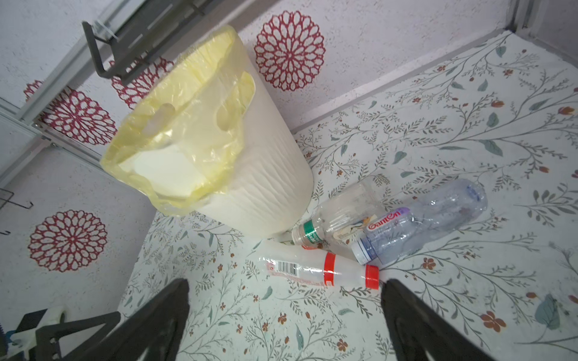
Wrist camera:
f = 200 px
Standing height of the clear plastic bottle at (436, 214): 0.05 meters
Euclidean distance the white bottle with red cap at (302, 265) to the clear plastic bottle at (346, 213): 0.10 meters
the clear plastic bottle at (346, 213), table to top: 0.06 meters
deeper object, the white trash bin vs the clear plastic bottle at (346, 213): the clear plastic bottle
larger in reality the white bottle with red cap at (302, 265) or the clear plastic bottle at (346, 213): the white bottle with red cap
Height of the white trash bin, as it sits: 0.30 meters
